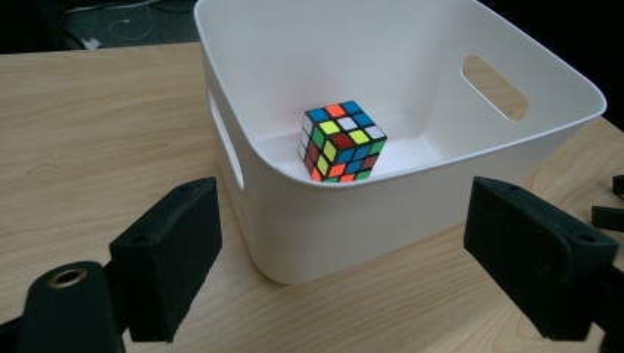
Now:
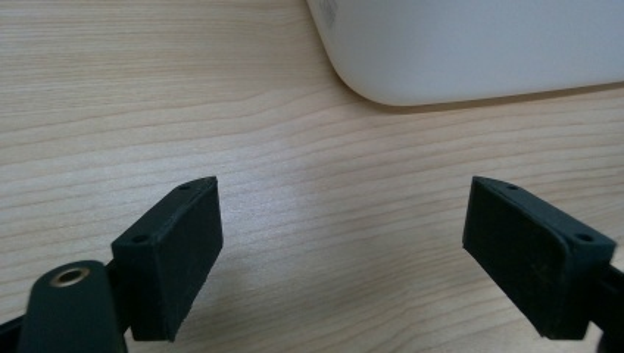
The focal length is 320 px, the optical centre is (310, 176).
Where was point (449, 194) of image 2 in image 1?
[331, 335]
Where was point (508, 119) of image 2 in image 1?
[366, 271]
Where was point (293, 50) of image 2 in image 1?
[230, 245]
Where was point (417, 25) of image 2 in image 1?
[294, 262]
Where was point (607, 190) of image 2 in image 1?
[421, 310]
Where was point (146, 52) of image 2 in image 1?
hidden
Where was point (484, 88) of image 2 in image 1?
[344, 265]
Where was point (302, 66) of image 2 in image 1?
[237, 257]
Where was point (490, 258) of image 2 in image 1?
on the gripper
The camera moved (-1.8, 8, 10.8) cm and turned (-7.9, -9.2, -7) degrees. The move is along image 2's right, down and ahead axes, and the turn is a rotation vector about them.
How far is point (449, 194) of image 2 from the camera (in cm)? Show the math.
In image 1: (331, 335)
Lens distortion: small
Corrected for the turn = (331, 335) rotated by (7.9, 9.2, 7) degrees = (364, 290)
Parallax in y = 290 - 194 = 96 px
Pixels from centre = 290 - 176 = 114 px
Depth = (focal length · move down - pixels from centre · move ahead) / parallax = (320 · 8 - 114 · 10.8) / 96 = (2560 - 1231.2) / 96 = 1328.8 / 96 = 13.8 cm
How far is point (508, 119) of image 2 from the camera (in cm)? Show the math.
In image 1: (366, 271)
Lens distortion: small
Corrected for the turn = (366, 271) rotated by (7.9, 9.2, 7) degrees = (408, 237)
Parallax in y = 237 - 119 = 118 px
Pixels from centre = 237 - 176 = 61 px
Depth = (focal length · move down - pixels from centre · move ahead) / parallax = (320 · 8 - 61 · 10.8) / 118 = (2560 - 658.8) / 118 = 1901.2 / 118 = 16.1 cm
